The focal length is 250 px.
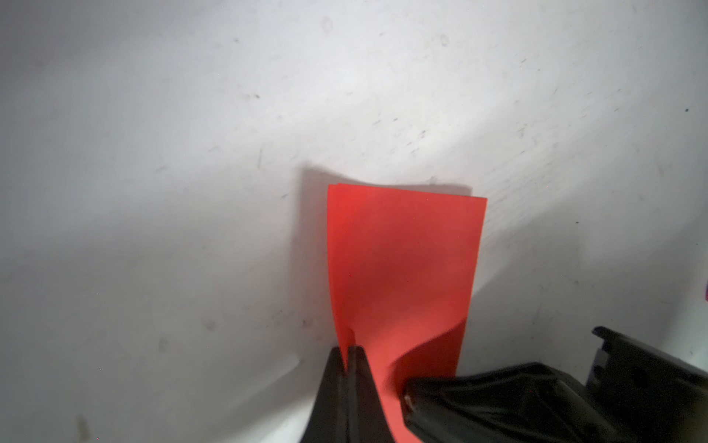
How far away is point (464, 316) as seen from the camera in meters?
0.113

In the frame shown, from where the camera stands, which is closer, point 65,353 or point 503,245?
point 65,353

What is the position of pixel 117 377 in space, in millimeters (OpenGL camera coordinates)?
(-69, -45, -74)

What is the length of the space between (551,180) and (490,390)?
95mm

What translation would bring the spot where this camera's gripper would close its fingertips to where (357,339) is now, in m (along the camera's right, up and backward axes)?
(0.003, 0.005, -0.003)

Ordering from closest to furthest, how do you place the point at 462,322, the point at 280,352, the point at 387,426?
the point at 387,426 → the point at 280,352 → the point at 462,322

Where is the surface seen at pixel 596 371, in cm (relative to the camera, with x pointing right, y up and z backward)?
(11.8, -6.9, -11.8)

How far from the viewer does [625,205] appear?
139mm

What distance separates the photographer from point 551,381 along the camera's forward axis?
0.114 meters

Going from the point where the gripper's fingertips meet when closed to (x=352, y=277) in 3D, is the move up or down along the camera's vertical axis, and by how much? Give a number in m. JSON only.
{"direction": "up", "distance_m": 0.029}

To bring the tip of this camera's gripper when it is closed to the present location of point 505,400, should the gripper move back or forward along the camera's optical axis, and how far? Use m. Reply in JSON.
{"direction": "forward", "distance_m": 0.019}

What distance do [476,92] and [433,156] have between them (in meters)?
0.030

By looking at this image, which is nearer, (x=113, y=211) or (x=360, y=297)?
(x=113, y=211)

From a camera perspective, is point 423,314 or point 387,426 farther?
point 423,314

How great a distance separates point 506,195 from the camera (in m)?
0.111

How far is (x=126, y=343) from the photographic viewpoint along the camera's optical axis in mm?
73

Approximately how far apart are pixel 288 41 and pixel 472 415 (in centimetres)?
13.8

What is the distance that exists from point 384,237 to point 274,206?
0.041m

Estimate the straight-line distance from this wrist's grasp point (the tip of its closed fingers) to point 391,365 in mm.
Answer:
21

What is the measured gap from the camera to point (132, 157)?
0.220 ft

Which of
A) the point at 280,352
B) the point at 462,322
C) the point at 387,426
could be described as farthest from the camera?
the point at 462,322

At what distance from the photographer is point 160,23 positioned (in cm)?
6.5

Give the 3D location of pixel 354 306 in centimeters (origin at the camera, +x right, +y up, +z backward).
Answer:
(0.2, -3.2, -9.5)

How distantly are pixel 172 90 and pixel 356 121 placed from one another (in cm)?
5.4

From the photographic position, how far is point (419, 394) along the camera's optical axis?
100 mm

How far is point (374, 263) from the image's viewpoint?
3.74 inches

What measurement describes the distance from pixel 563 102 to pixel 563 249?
68 mm
